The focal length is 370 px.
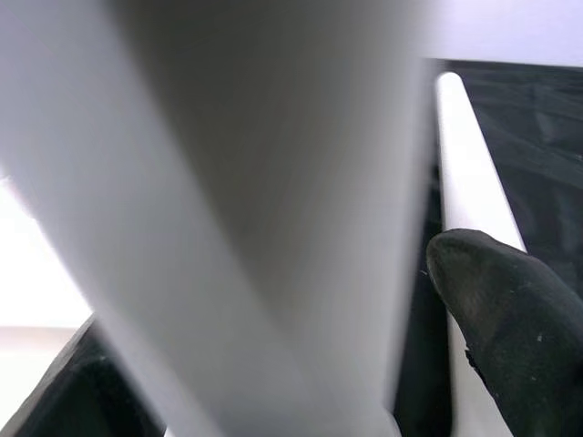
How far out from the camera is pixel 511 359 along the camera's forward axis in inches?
2.68

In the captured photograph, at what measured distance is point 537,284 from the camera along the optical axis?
0.070 m

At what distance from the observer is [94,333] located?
76mm

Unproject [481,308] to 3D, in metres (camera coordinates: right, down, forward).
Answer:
(0.038, 0.019, 0.076)

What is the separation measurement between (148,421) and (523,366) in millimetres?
68

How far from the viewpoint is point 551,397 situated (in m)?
0.058

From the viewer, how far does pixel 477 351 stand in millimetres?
77

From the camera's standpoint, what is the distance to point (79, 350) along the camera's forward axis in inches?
2.73

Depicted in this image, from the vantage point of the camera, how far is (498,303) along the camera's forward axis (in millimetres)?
72

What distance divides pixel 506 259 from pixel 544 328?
0.014 metres

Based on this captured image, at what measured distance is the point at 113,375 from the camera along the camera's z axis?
72 millimetres

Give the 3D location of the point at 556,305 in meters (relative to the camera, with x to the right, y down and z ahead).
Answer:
(0.047, 0.016, 0.067)

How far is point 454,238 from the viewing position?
9.2 centimetres

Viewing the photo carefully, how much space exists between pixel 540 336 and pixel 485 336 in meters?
0.011

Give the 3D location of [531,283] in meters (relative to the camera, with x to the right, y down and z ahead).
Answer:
(0.045, 0.013, 0.070)
